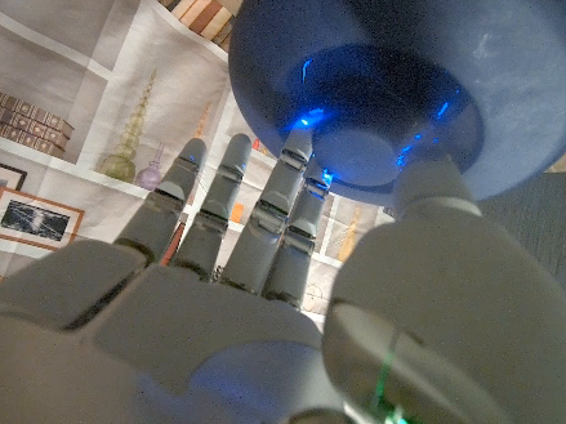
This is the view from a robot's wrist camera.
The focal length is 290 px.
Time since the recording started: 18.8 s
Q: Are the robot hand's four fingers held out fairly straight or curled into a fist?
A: Fairly straight
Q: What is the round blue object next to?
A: The robot hand's fingertips and thumb
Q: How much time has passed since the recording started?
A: 18.8 s
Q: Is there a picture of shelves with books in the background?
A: Yes, the background shows shelves with books on them.
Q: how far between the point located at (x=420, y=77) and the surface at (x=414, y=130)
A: 1.9 cm.
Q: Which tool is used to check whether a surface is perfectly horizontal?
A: A spirit level
